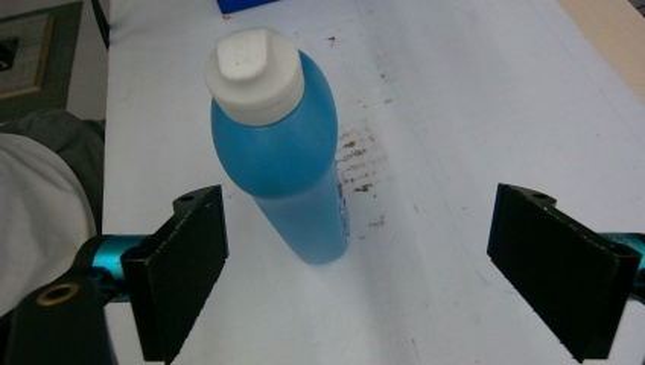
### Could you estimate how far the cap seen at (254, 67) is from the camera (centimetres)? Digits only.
9.8

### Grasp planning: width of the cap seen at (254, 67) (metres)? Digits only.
0.030

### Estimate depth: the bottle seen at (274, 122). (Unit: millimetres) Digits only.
113

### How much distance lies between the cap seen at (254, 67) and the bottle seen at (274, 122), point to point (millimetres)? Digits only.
21

